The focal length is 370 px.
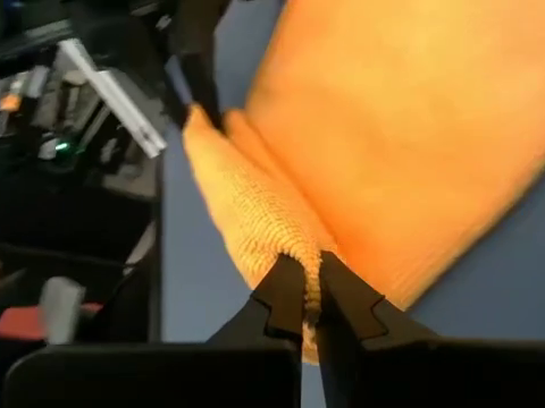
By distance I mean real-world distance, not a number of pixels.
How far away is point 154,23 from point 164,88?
1.43 inches

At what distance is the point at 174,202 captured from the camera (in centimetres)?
22.2

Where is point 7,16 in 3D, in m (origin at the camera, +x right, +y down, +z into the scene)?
(-0.134, -0.095, 0.181)

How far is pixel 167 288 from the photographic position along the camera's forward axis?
20.1cm

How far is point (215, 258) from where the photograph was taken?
17.9 centimetres

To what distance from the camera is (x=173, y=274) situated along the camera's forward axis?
201 mm

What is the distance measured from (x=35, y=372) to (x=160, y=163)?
0.723 feet

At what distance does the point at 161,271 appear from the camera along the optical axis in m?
0.211

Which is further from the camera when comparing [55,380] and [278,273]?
[278,273]

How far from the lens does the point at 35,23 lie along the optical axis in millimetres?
183

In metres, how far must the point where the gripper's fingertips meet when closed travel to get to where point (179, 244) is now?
0.114

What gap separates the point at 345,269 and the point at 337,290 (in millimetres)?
14

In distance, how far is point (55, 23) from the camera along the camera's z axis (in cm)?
18.6

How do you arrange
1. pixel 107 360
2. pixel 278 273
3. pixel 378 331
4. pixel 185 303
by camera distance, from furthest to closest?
pixel 185 303
pixel 278 273
pixel 378 331
pixel 107 360

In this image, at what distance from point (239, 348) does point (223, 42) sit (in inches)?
9.84

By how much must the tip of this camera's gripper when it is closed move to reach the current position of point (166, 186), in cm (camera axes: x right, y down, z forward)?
(-7.6, -3.0, 12.3)

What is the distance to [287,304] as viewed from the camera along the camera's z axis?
0.070m

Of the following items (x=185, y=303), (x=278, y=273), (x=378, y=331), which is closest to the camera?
(x=378, y=331)

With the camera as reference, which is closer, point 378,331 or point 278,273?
point 378,331

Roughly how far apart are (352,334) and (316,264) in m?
0.032

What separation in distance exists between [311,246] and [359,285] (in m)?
0.025

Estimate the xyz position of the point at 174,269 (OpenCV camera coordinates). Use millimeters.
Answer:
(-55, 36, 202)

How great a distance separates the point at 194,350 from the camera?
0.110 ft

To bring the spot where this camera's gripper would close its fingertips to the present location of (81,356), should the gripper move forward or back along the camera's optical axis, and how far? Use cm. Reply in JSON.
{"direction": "back", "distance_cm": 7.6}

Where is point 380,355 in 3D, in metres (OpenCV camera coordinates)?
(0.016, 0.022, 0.054)

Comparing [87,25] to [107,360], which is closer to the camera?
[107,360]

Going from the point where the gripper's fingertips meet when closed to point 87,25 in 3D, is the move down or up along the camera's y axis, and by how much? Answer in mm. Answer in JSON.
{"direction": "up", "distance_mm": 113}
